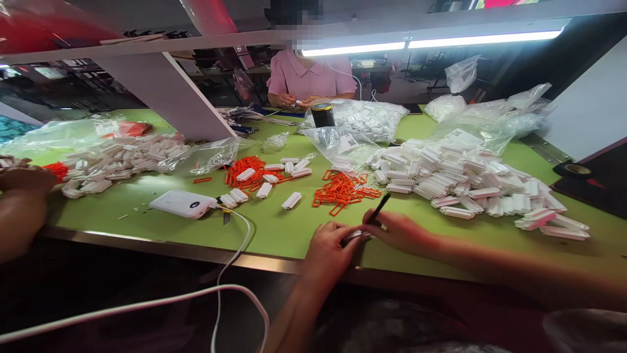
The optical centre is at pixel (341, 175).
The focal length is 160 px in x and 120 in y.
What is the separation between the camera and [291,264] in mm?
301

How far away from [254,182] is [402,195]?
0.401m

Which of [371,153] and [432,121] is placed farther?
[432,121]

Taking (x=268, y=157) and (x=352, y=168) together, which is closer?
(x=352, y=168)

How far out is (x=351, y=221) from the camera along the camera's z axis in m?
0.339

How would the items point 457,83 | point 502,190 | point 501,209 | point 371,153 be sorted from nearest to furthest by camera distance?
point 501,209 → point 502,190 → point 371,153 → point 457,83

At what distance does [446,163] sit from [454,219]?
16.7 centimetres

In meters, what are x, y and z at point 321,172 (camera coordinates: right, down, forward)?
(-0.057, -0.011, 0.463)

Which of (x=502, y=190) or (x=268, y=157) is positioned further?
(x=268, y=157)

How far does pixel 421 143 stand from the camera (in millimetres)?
466

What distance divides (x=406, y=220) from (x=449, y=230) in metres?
0.132

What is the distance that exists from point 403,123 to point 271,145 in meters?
0.587

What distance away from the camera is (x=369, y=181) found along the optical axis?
16.72 inches

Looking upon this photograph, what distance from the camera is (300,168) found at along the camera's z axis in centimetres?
46.5

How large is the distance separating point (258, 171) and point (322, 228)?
320 mm

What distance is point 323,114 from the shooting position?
47.3 cm

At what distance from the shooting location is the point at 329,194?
39.1 centimetres

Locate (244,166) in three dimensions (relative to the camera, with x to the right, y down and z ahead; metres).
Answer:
(-0.297, -0.035, 0.490)

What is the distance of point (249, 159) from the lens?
1.722 feet

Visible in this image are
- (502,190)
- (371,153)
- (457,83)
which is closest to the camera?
(502,190)

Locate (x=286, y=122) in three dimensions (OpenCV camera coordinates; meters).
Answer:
(-0.253, -0.326, 0.743)

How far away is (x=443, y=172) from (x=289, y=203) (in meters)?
0.370

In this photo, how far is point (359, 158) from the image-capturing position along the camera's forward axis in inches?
19.52
